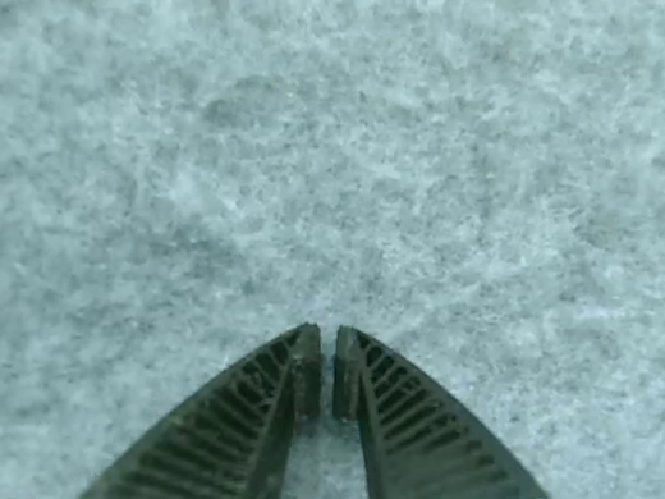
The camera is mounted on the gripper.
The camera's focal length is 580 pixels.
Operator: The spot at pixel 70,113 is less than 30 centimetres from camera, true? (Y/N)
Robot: Y
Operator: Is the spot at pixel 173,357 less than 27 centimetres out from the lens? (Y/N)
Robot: Y
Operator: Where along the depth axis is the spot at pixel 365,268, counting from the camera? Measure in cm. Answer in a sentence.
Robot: The depth is 12.0 centimetres.
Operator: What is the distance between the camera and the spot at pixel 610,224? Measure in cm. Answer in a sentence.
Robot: Its depth is about 12.3 centimetres.
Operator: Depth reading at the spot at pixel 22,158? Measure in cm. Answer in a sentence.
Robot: That's 11.6 centimetres.
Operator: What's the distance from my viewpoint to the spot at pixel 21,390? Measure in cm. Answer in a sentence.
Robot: The spot at pixel 21,390 sits about 11.6 centimetres away.
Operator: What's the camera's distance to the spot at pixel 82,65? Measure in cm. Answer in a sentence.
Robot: The depth is 11.6 centimetres.
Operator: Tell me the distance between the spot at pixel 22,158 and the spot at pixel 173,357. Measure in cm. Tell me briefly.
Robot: Close to 4.9 centimetres.
